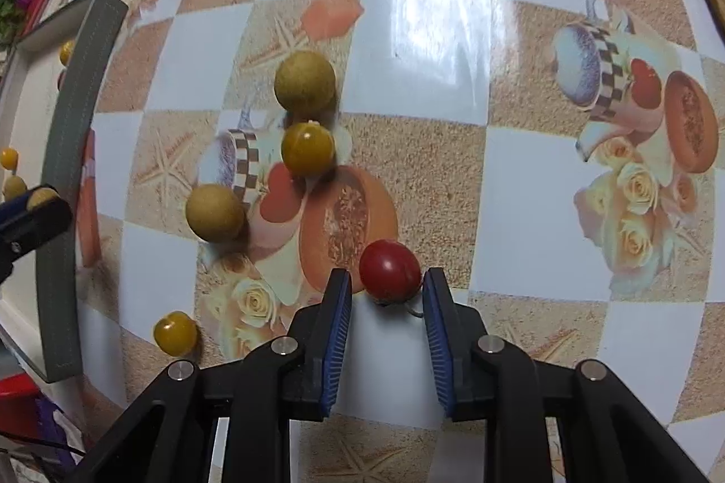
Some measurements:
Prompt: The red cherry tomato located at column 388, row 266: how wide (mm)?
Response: About 21 millimetres

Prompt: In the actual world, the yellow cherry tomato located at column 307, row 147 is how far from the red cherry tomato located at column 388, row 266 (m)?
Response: About 0.054 metres

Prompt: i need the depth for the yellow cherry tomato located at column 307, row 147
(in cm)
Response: About 12.8 centimetres

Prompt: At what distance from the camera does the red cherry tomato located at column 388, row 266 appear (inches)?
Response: About 4.6 inches

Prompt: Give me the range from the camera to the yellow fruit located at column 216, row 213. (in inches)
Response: About 5.0 inches

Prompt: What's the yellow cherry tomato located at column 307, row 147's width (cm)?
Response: About 2.1 centimetres

